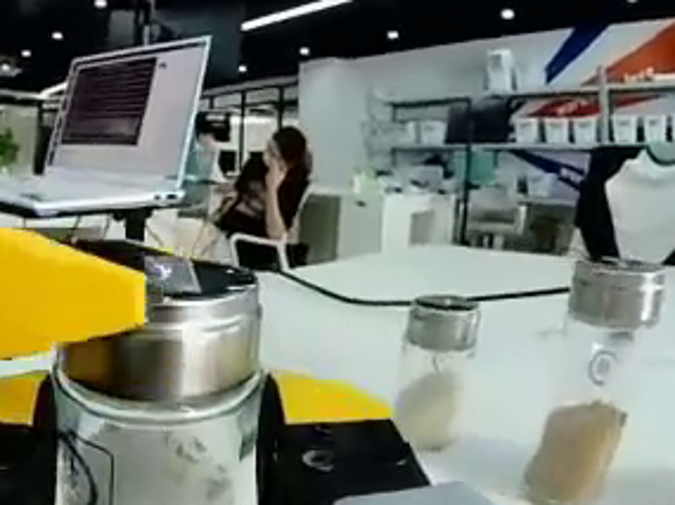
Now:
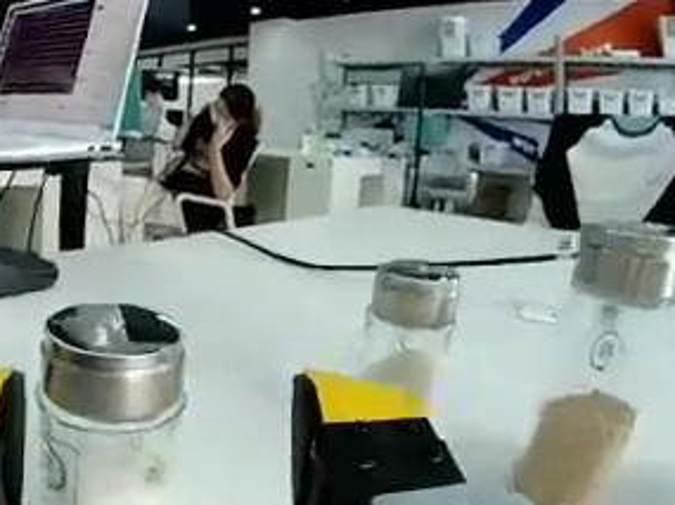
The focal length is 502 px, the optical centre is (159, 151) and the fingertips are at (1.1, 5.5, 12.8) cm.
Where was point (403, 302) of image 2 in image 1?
[431, 330]
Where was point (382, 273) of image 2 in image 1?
[414, 306]
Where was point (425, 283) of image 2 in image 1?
[448, 313]
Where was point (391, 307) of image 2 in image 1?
[422, 334]
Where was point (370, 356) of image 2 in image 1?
[405, 378]
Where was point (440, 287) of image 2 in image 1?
[462, 316]
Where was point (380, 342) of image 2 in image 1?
[414, 365]
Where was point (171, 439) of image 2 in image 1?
[239, 438]
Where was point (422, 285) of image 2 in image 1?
[446, 315]
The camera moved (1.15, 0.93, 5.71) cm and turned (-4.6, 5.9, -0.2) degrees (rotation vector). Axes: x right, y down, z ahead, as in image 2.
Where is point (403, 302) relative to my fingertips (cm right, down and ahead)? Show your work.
In image 1: (431, 330)
Lens distortion: too large to triangulate
Depth ≈ 19.8 cm
Right of the camera ≈ 10.9 cm
Down from the camera ≈ 6.8 cm
Offset = (right, down, depth) - fingertips = (10.9, 6.8, 19.8) - (1.1, 5.5, 12.8) = (9.8, 1.3, 7.0) cm
Between the fingers? no
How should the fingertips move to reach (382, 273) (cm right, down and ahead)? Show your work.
In image 1: (414, 306)
Lens distortion: too large to triangulate
Depth ≈ 21.5 cm
Right of the camera ≈ 10.5 cm
Down from the camera ≈ 5.8 cm
Offset = (right, down, depth) - fingertips = (10.5, 5.8, 21.5) - (1.1, 5.5, 12.8) = (9.4, 0.3, 8.7) cm
Between the fingers? no
